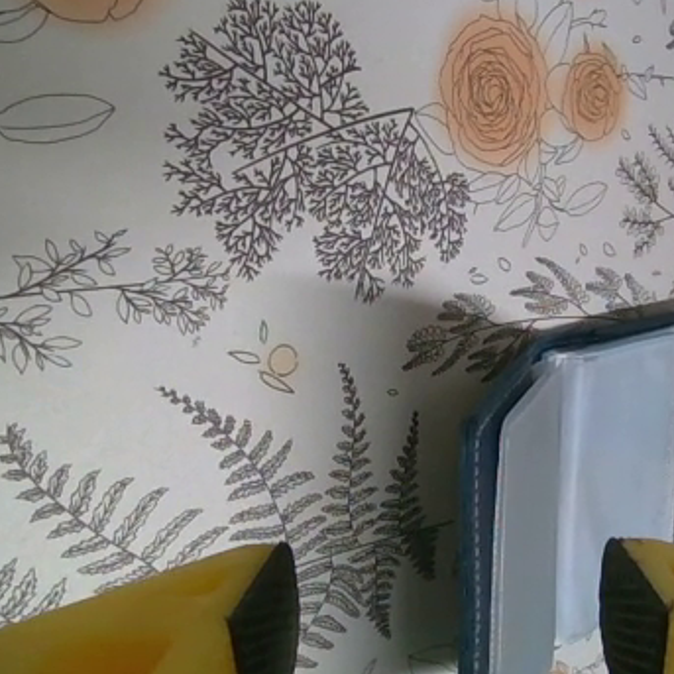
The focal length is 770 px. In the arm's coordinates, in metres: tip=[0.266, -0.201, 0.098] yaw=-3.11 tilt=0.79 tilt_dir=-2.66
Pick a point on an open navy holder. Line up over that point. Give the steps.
Open navy holder: at (586, 509)
Where the gripper would land: (169, 424)
Offset right in the picture ≈ 0.124 m
Offset up in the picture ≈ -0.052 m
Picture right, in the arm's axes = (cos(yaw), sin(yaw)) = (cos(-3.11), sin(-3.11)) = (-1.000, -0.032)
Picture up, in the arm's axes = (-sin(yaw), cos(yaw)) = (0.032, -1.000)
Move = offset right × picture right + offset up × picture up = 0.124 × (-1.000, -0.032) + (-0.052) × (0.032, -1.000) = (-0.126, 0.048) m
Goal = tip + move = (0.266, -0.201) + (-0.126, 0.048) = (0.140, -0.153) m
Length of the move = √((-0.126)² + 0.048²) = 0.135 m
Lined up to begin with (within 0.02 m)? 0.135 ≥ 0.02, so no
